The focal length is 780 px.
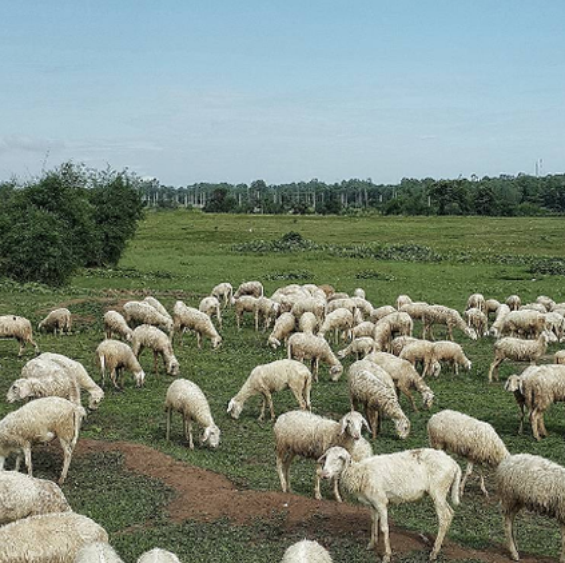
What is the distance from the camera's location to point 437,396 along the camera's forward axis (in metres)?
19.1

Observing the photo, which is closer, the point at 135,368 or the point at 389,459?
the point at 389,459

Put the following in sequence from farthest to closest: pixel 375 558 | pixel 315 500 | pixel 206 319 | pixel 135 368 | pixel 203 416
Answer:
pixel 206 319, pixel 135 368, pixel 203 416, pixel 315 500, pixel 375 558

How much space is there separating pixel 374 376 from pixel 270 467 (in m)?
3.41

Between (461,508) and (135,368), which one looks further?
(135,368)

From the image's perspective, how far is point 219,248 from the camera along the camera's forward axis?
6144cm

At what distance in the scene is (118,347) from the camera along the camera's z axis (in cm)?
1955

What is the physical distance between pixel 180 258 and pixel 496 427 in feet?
133

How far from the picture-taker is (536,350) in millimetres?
21100

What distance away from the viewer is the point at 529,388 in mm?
15993

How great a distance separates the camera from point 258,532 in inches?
430

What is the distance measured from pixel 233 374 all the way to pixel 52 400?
836 cm

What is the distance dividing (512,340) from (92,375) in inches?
445

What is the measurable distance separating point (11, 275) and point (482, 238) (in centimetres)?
4160

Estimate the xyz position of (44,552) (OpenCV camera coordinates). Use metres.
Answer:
(-2.65, 3.04, 8.74)

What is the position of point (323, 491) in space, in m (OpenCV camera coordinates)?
(0.69, 3.49, 12.85)

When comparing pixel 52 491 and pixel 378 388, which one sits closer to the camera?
pixel 52 491

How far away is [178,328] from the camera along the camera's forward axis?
85.1 ft

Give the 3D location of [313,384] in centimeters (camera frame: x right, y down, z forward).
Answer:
(81, 273, 2051)

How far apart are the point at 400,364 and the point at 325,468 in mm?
7787

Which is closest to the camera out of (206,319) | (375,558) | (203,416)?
(375,558)

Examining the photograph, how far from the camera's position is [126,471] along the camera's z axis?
43.5 feet

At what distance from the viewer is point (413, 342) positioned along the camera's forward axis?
21.4 m
